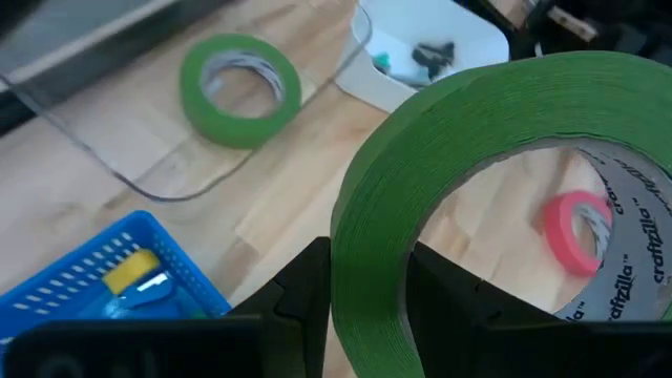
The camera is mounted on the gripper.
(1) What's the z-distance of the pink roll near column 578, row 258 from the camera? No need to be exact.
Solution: ~43 cm
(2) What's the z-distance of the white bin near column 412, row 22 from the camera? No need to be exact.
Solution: ~44 cm
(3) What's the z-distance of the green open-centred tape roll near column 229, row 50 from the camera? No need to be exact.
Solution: ~35 cm
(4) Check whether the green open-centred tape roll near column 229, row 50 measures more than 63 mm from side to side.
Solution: yes
